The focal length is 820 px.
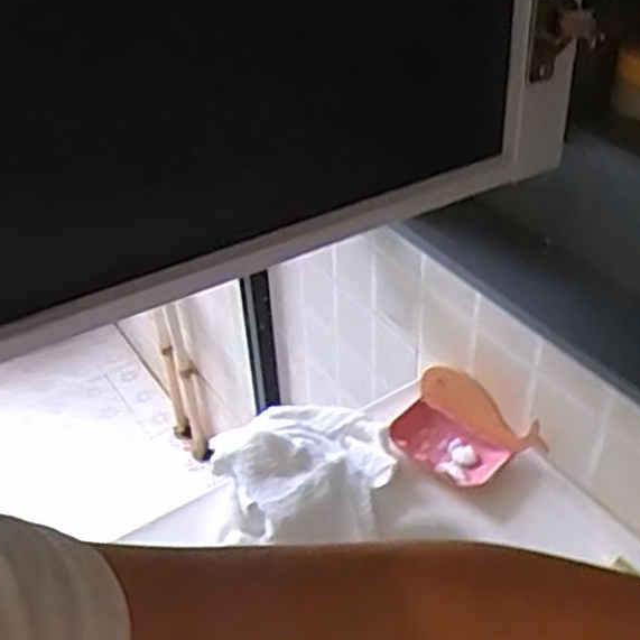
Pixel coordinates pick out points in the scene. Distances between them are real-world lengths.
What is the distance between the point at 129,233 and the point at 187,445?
1772 mm

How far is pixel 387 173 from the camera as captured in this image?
19.82 inches

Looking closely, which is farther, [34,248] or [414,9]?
[34,248]

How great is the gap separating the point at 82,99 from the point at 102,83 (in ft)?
0.075

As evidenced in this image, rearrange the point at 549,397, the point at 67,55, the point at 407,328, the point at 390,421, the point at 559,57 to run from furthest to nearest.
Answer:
the point at 407,328, the point at 390,421, the point at 549,397, the point at 559,57, the point at 67,55

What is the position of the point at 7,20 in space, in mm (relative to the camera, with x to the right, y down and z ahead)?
(-89, -86, 240)

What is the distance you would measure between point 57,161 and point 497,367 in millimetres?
574

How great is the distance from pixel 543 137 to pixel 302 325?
29.77 inches

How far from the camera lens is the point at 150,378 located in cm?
243.5

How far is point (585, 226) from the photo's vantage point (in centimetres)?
71.0

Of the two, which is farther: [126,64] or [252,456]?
[252,456]

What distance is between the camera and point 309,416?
90.8 cm

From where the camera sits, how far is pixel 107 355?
95.39 inches

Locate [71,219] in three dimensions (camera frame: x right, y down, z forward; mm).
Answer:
(-135, -55, 453)

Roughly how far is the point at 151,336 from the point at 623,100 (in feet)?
5.456

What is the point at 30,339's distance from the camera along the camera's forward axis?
17.10 inches

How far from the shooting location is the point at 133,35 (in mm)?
255

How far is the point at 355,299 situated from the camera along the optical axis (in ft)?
3.541

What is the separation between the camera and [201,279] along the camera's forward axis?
46.4 centimetres

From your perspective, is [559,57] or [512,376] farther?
[512,376]

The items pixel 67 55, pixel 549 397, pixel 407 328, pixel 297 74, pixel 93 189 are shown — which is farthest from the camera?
pixel 407 328

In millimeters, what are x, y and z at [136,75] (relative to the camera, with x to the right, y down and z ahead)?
(-67, -89, 303)

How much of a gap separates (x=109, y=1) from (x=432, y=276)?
2.408ft
